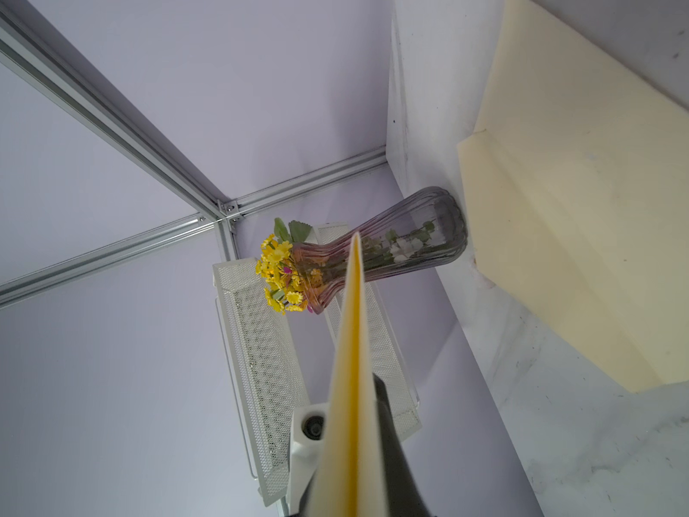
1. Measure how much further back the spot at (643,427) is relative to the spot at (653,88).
71 mm
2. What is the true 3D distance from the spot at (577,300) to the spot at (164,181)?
568 mm
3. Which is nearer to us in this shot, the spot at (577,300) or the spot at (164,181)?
The spot at (577,300)
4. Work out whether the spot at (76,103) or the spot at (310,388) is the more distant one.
The spot at (310,388)
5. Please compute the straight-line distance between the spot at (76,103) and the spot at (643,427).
600 mm
